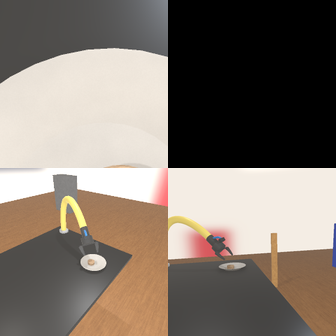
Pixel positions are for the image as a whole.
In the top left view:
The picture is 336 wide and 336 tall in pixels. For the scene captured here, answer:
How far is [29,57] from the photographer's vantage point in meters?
0.25

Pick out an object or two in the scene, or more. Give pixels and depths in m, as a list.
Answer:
- plate (91, 129): 0.206 m

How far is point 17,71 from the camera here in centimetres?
24.6

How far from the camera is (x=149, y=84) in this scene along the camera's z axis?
0.20m

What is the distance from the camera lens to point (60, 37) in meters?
0.25

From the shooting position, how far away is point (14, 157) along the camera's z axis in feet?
0.68

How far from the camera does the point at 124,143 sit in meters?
0.20
